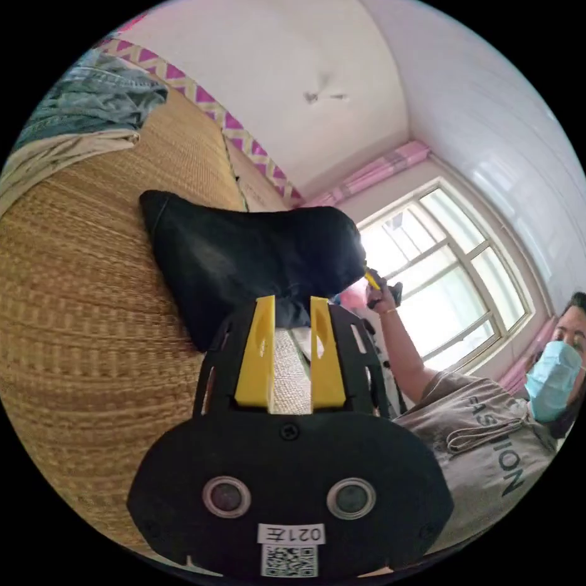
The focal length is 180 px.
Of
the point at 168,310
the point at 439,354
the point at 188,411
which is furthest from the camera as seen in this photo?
the point at 439,354

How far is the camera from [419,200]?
2276mm

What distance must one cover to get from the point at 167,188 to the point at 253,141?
2.29 metres

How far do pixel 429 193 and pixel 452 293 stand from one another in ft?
5.81

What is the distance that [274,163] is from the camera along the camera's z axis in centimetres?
217.2

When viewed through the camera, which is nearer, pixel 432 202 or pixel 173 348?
pixel 173 348

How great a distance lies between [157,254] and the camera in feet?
0.69

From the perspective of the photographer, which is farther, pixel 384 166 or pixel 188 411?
pixel 384 166

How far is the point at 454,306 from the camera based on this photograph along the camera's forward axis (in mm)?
1889

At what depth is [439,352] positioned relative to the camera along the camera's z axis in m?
1.83

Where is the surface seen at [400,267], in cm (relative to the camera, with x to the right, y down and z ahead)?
(157.4, -37.5, 232.0)

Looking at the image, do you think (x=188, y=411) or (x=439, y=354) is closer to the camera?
(x=188, y=411)

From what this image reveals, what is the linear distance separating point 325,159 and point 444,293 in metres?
2.70

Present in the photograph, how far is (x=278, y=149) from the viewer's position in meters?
2.00

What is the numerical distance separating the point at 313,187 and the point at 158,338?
10.571 feet

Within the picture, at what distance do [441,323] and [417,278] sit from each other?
73.9 centimetres

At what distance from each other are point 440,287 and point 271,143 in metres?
3.09

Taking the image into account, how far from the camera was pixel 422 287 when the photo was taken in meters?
2.15

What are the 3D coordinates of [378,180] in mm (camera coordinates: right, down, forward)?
(1431, -1899, 2449)

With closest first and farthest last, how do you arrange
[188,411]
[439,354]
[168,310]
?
[188,411], [168,310], [439,354]

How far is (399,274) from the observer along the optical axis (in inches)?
91.73

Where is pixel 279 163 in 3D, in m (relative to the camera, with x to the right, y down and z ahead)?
(-0.204, -1.885, 2.199)

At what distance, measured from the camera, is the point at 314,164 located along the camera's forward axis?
93.31 inches
